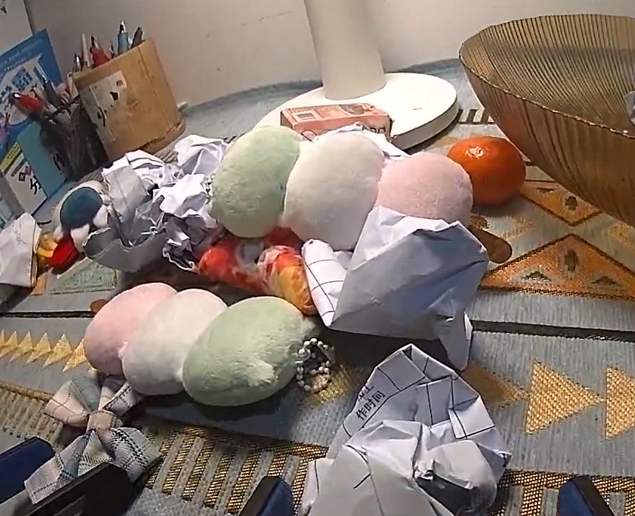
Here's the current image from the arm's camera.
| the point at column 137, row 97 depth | 43.0 cm. |
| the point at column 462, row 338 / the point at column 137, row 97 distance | 42.3 cm. |
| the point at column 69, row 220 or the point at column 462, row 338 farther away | The point at column 69, row 220. |
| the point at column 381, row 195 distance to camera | 17.5 cm. |
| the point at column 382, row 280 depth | 12.6 cm. |
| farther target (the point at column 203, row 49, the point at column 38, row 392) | The point at column 203, row 49. |
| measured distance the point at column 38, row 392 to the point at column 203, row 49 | 37.9 cm. |
